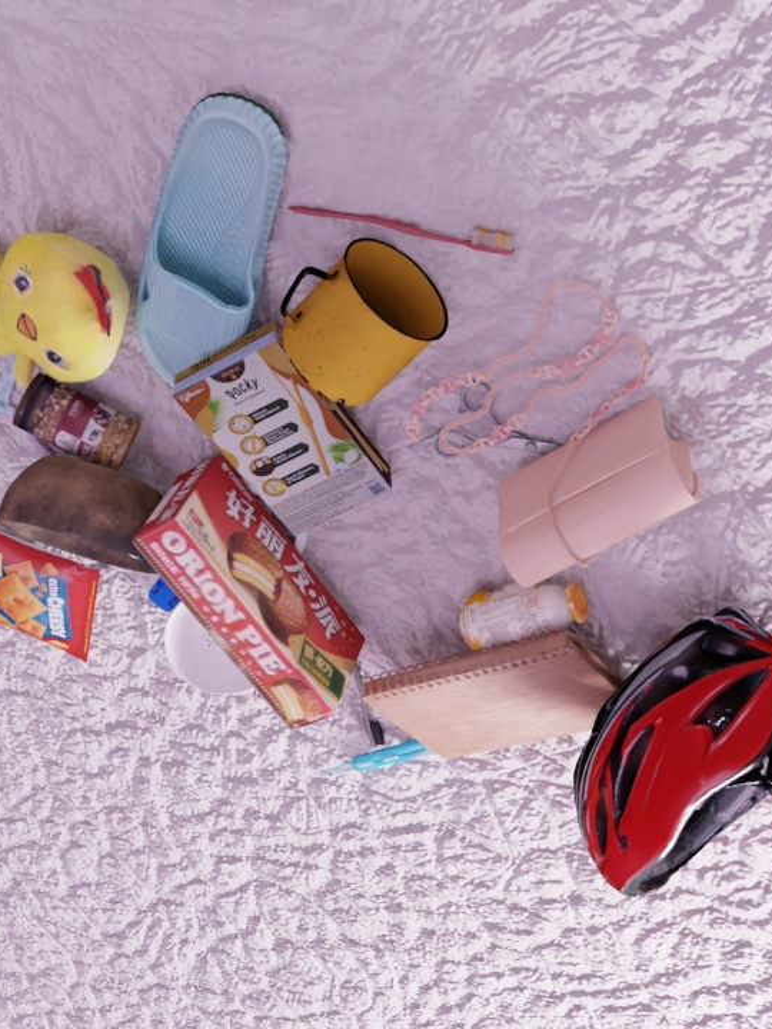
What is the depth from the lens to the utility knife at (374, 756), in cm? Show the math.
Edge pixels: (320, 773), (425, 746)
Physical span across the view ≈ 11.3 cm
Apparent span = √((425 - 320)² + (773 - 746)²) = 108 px
Focal length ≈ 1310 px
Distance from the camera = focal length · physical span / apparent span = 1310 · 11.3 / 108 = 137.1 cm
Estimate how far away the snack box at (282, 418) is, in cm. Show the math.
Edge pixels: (216, 354), (348, 510)
Physical span across the view ≈ 17.4 cm
Apparent span = √((348 - 216)² + (510 - 354)²) = 204 px
Distance from the camera = focal length · physical span / apparent span = 1310 · 17.4 / 204 = 111.7 cm
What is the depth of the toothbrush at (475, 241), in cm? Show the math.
Edge pixels: (288, 210), (512, 241)
Physical span across the view ≈ 17.8 cm
Apparent span = √((512 - 288)² + (241 - 210)²) = 226 px
Distance from the camera = focal length · physical span / apparent span = 1310 · 17.8 / 226 = 103.2 cm
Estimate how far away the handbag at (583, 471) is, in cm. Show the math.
Edge pixels: (542, 298), (694, 505)
Physical span across the view ≈ 20.0 cm
Apparent span = √((694 - 542)² + (505 - 298)²) = 257 px
Distance from the camera = focal length · physical span / apparent span = 1310 · 20.0 / 257 = 101.9 cm
